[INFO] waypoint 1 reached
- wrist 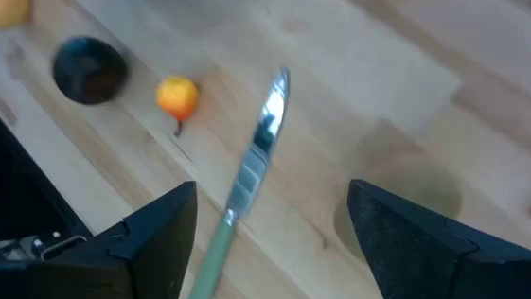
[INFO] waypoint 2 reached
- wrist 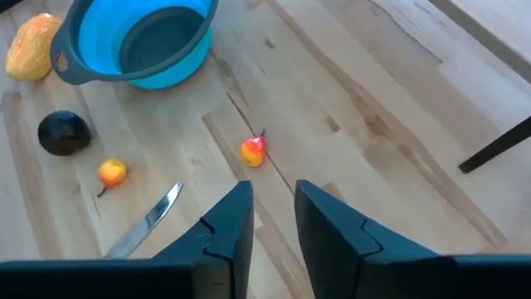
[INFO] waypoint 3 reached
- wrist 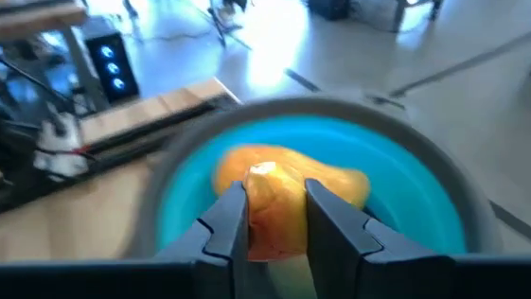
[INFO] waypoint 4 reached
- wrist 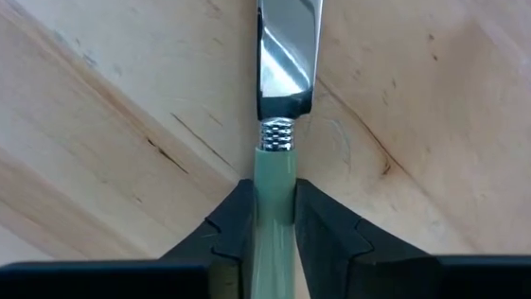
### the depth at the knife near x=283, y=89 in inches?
Roughly 3.0 in.

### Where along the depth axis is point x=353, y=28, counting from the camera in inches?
Roughly 2.8 in.

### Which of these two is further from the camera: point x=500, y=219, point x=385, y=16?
Point x=500, y=219.

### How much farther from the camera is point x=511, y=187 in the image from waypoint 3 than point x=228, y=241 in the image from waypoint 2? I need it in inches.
60.1 in.

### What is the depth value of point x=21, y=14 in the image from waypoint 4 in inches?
Roughly 2.7 in.

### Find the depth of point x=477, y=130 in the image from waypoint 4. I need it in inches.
Roughly 3.4 in.

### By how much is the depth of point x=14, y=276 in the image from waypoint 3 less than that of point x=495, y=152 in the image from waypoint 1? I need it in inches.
5.7 in.

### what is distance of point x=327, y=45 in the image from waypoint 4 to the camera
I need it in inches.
Roughly 2.9 in.

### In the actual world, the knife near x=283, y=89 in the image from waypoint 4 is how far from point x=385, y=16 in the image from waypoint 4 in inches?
Roughly 1.1 in.

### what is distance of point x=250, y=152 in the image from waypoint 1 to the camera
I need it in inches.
Roughly 9.3 in.

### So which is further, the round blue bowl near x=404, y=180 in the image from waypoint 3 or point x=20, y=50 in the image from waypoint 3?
Point x=20, y=50 in the image from waypoint 3.

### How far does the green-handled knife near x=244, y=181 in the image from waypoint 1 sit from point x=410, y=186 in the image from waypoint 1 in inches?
Roughly 4.6 in.

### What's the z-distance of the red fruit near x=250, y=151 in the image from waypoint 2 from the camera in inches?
Roughly 13.4 in.

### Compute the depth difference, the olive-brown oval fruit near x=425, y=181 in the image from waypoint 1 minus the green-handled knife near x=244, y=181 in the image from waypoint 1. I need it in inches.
Roughly -1.8 in.

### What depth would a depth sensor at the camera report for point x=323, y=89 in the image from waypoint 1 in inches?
Roughly 8.3 in.

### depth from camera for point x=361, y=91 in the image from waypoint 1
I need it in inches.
Roughly 7.9 in.

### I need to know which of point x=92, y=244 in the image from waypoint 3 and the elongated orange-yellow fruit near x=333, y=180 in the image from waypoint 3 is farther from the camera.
Point x=92, y=244 in the image from waypoint 3.

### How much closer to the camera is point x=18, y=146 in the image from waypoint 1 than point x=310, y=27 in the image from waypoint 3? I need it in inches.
114.3 in.

